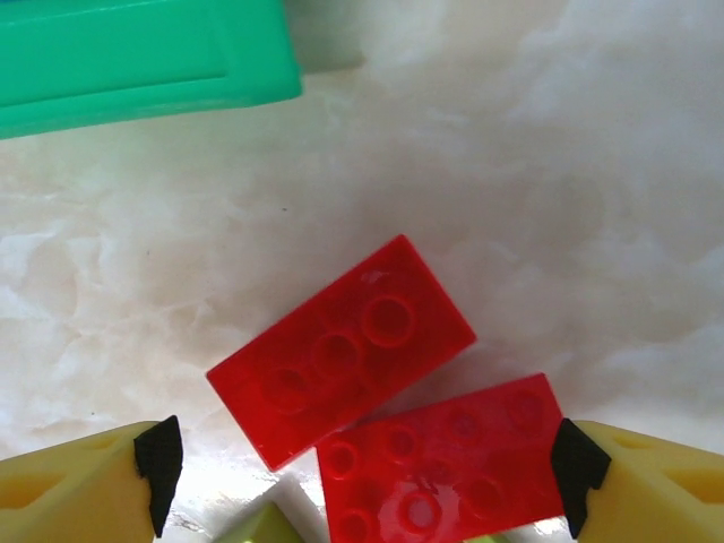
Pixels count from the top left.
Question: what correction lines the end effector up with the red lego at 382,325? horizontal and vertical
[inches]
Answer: Right: 0.2 inches / up: 0.5 inches

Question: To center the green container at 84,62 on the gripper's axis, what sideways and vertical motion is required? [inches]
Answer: Left: 2.6 inches / up: 2.9 inches

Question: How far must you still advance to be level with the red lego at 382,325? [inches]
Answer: Roughly 1.1 inches

